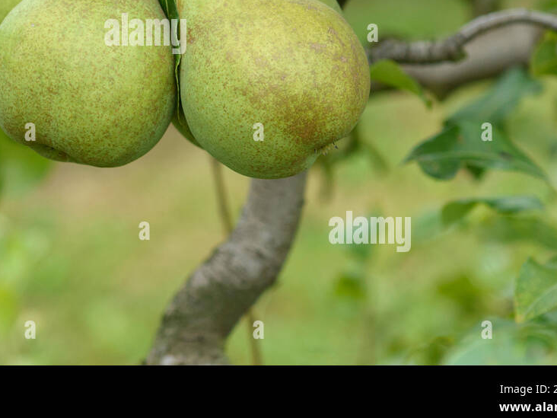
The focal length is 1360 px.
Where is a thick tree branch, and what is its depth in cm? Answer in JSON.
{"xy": [231, 277], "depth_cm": 77.2}
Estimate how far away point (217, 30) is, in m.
0.543
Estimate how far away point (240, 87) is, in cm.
53.6
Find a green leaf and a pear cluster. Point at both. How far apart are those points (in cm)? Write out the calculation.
Green leaf: at (471, 152), depth ≈ 78.3 cm
Pear cluster: at (135, 91), depth ≈ 54.1 cm
Difference across the image ≈ 19.5 cm
Depth difference = 78.3 − 54.1 = 24.2 cm
Straight-line distance = √(difference across the image² + depth difference²) = √(19.5² + 24.2²) = 31.1 cm
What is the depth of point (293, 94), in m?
0.534
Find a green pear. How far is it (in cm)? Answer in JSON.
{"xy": [82, 66], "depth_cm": 53.7}
